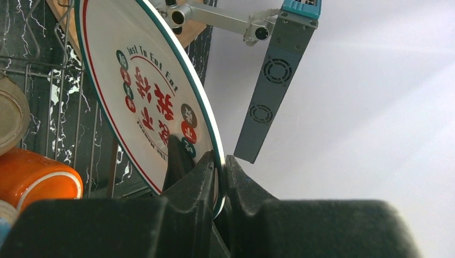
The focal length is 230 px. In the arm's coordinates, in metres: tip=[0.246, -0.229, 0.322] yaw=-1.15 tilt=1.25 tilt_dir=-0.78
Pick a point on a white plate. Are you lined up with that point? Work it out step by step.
White plate: at (154, 100)
Where the gripper would land if lowered straight down: left of the image
Error right in the image ≈ 0.030 m
Error up in the image ≈ 0.020 m
Image right, in the arm's axes = (cos(yaw), sin(yaw)) = (cos(-1.15), sin(-1.15)) = (0.408, -0.913)
Image up, in the arm's axes = (-sin(yaw), cos(yaw)) = (0.913, 0.408)
Move = error right × image right + error up × image up = 0.030 × (0.408, -0.913) + 0.020 × (0.913, 0.408) = (0.030, -0.019) m
Target = tip + move = (0.246, -0.229) + (0.030, -0.019) = (0.276, -0.248) m
Distance to move = √(0.030² + (-0.019)²) = 0.036 m
Lined up (within 0.02 m)? 0.036 ≥ 0.02, so no
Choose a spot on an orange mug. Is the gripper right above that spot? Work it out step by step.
Orange mug: at (37, 178)
Where the gripper would land if lowered straight down: left of the image
Error right in the image ≈ -0.008 m, ignoring height (the point only appears right of the landing spot because of the viewpoint)
Error up in the image ≈ -0.070 m
Image right, in the arm's axes = (cos(yaw), sin(yaw)) = (cos(-1.15), sin(-1.15)) = (0.408, -0.913)
Image up, in the arm's axes = (-sin(yaw), cos(yaw)) = (0.913, 0.408)
Move = error right × image right + error up × image up = -0.008 × (0.408, -0.913) + (-0.070) × (0.913, 0.408) = (-0.067, -0.021) m
Target = tip + move = (0.246, -0.229) + (-0.067, -0.021) = (0.179, -0.250) m
Distance to move = √((-0.067)² + (-0.021)²) = 0.070 m
Lined up (within 0.02 m)? 0.070 ≥ 0.02, so no
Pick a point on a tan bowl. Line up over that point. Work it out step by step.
Tan bowl: at (14, 110)
Where the gripper would land if lowered straight down: left of the image
Error right in the image ≈ 0.013 m
Error up in the image ≈ -0.006 m
Image right, in the arm's axes = (cos(yaw), sin(yaw)) = (cos(-1.15), sin(-1.15)) = (0.408, -0.913)
Image up, in the arm's axes = (-sin(yaw), cos(yaw)) = (0.913, 0.408)
Move = error right × image right + error up × image up = 0.013 × (0.408, -0.913) + (-0.006) × (0.913, 0.408) = (0.000, -0.014) m
Target = tip + move = (0.246, -0.229) + (0.000, -0.014) = (0.246, -0.243) m
Distance to move = √(0.000² + (-0.014)²) = 0.014 m
Lined up before moving (within 0.02 m)? 0.014 < 0.02, so yes
